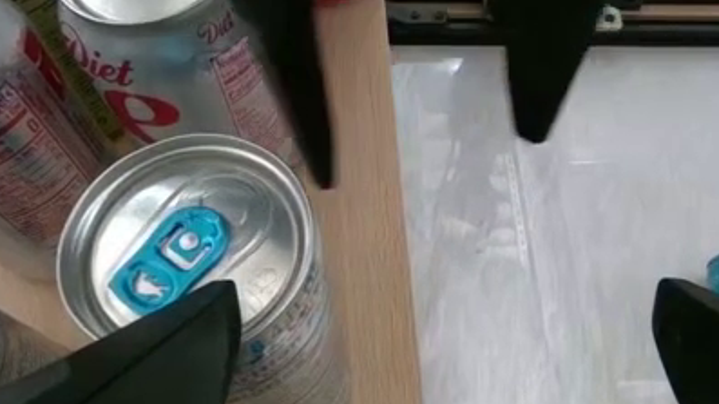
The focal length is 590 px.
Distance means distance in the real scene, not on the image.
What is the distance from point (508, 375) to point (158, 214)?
0.991ft

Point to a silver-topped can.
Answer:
(185, 256)

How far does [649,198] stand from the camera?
43.2cm

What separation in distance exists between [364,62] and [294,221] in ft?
0.654

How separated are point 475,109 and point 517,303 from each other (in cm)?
16.7

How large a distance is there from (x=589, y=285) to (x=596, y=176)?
9.1cm

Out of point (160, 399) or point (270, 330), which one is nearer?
point (160, 399)

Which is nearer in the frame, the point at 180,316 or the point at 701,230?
the point at 180,316

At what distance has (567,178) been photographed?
0.443 metres

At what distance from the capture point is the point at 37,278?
0.255m

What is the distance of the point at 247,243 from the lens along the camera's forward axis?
124mm

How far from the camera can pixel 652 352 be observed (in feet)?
1.234

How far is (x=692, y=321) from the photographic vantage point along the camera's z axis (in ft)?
0.307

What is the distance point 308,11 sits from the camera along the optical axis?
114mm

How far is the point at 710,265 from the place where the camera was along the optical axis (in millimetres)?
376

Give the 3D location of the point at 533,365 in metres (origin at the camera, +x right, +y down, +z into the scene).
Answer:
(0.115, 0.107, 0.376)

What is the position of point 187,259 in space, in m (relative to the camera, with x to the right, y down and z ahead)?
(-0.035, 0.012, 0.123)
